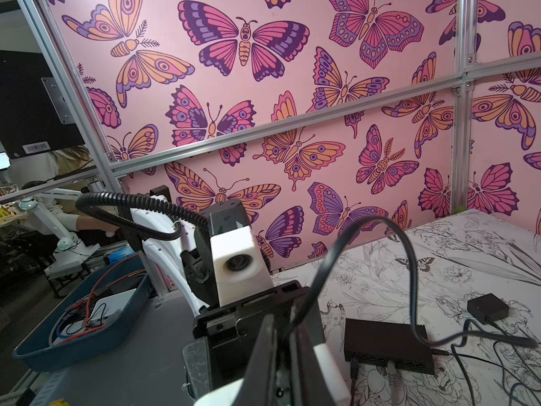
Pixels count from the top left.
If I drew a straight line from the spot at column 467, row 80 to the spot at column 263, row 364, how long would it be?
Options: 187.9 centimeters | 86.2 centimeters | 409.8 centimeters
86.2 centimeters

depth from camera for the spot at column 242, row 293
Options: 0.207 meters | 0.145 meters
0.207 meters

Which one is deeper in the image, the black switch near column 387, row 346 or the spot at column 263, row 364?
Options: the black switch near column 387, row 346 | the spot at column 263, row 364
the black switch near column 387, row 346

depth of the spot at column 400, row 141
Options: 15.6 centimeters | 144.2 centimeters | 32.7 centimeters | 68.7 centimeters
68.7 centimeters

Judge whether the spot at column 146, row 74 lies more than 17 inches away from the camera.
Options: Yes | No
Yes

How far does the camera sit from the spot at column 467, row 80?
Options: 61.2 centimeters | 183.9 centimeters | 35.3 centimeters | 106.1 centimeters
61.2 centimeters

